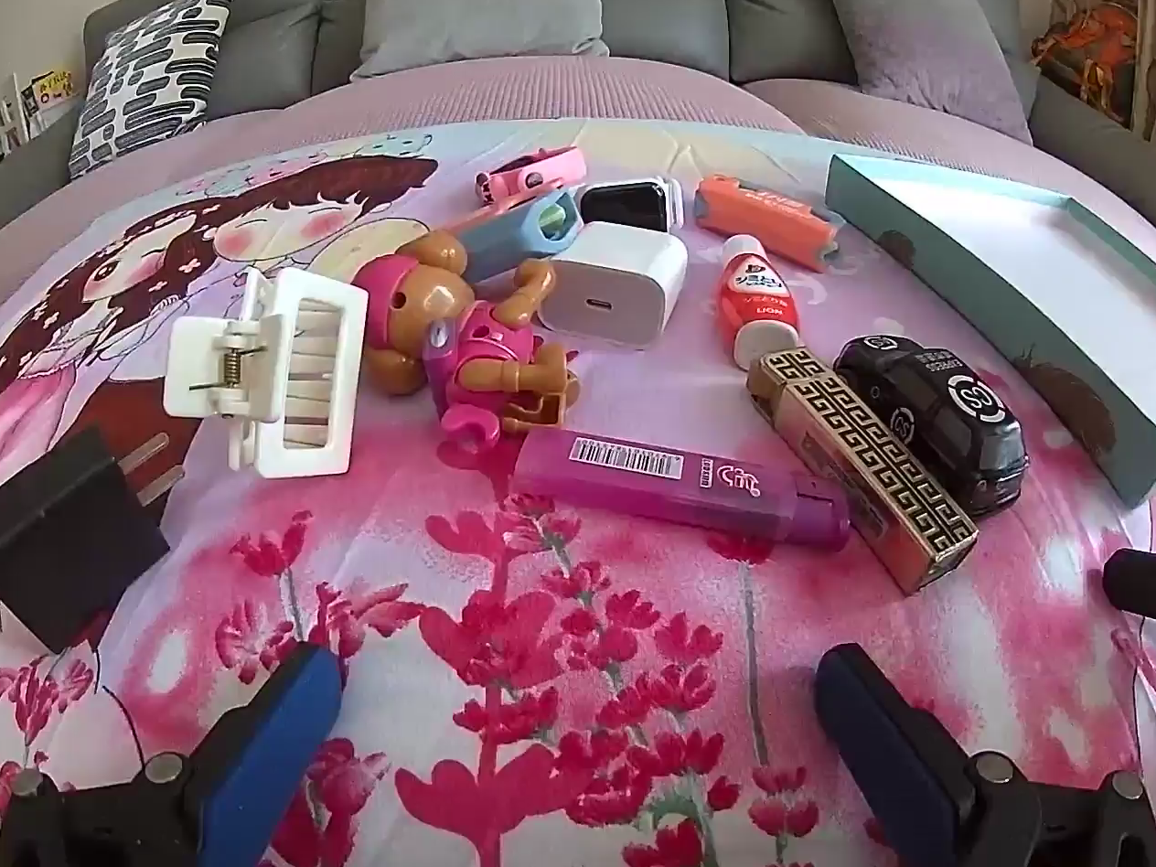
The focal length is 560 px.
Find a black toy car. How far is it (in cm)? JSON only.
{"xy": [940, 410], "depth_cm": 12.3}
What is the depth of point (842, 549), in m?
0.12
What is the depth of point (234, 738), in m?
0.07
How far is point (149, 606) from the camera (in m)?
0.11
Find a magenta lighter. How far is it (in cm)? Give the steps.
Pixel: (579, 467)
Opposite edges: (518, 457), (847, 516)
Span in the image = √((847 − 518)² + (516 − 457)²) = 334 px
Actual span ≈ 8.0 cm
Depth = focal length × actual span ÷ span in the image = 560 × 8.0 ÷ 334 = 13.4 cm
